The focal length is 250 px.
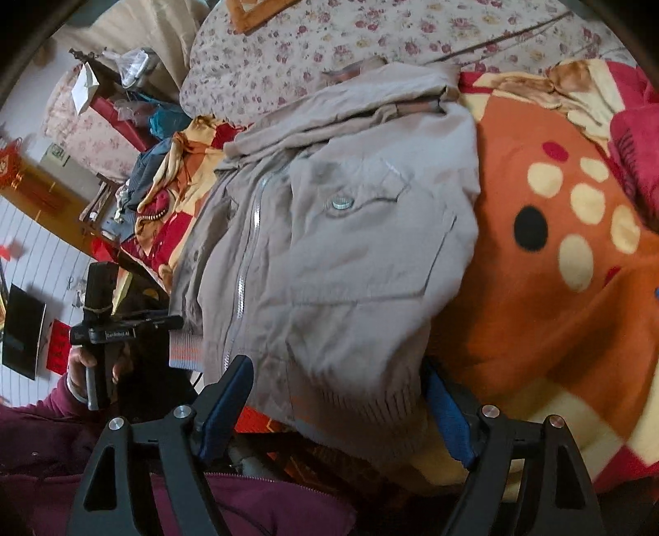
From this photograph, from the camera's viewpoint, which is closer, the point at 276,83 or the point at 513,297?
the point at 513,297

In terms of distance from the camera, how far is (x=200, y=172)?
0.645 meters

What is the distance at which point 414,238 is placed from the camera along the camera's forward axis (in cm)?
12.4

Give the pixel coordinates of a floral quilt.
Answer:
(329, 45)

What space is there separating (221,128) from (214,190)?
0.494m

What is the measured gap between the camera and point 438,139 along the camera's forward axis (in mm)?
182

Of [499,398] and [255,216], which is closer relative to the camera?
[499,398]

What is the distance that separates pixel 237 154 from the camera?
0.376m

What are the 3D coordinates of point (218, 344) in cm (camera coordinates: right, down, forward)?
(-10.1, 4.7, 21.0)

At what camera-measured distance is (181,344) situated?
285 millimetres

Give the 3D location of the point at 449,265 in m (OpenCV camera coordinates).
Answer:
(0.052, -0.012, 0.103)

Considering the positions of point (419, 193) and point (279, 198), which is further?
point (279, 198)

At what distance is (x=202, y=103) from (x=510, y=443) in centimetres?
113.8

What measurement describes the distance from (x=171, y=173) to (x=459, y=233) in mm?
814

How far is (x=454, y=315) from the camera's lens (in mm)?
135

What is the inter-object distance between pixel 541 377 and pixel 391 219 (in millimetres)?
129

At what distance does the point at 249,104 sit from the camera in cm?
57.5

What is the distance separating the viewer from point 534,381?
3.87 inches
